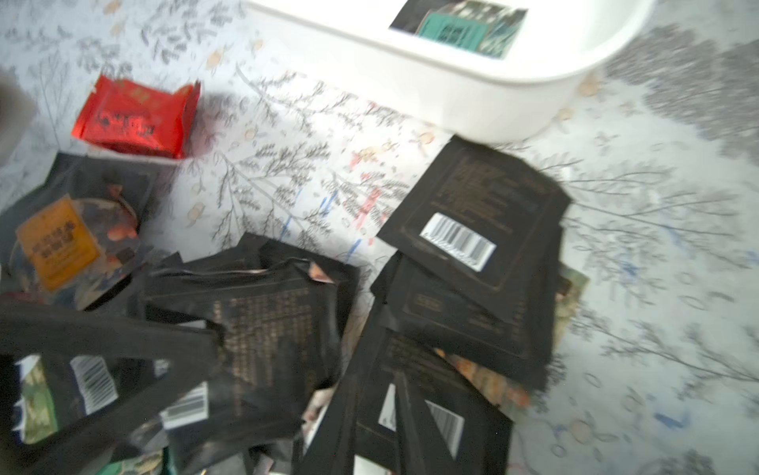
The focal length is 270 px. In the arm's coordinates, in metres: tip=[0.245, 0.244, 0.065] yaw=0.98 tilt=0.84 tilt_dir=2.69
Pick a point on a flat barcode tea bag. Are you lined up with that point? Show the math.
Flat barcode tea bag: pixel (473, 222)
Where the gripper would land if lowered straight down: (389, 377)
Offset right in the picture ~ 0.048 m
Offset up in the picture ~ 0.073 m
Picture right, in the arm's axes = (cos(yaw), sin(yaw)) = (cos(0.98), sin(0.98)) = (0.557, 0.830)
Picture up, in the arm's axes = (-sin(yaw), cos(yaw)) = (-0.830, 0.557)
Move = offset right * picture right + offset up * picture up = 0.048 * (0.557, 0.830) + 0.073 * (-0.830, 0.557) = (-0.034, 0.081) m
Target = tip + move = (0.245, 0.244) + (-0.034, 0.081) = (0.211, 0.325) m
Length of the move = sqrt((-0.034)**2 + 0.081**2) = 0.088 m
Lined up (within 0.02 m)? 0.088 >= 0.02, so no
